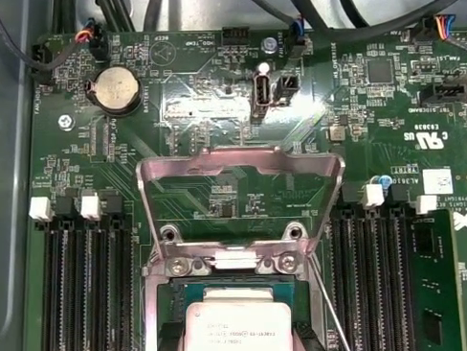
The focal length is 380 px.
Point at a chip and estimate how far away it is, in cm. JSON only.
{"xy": [378, 68], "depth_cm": 17.8}
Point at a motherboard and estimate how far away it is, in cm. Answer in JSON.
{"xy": [421, 253], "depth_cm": 15.4}
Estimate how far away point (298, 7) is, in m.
0.148
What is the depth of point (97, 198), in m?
0.151
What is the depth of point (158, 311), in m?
0.161
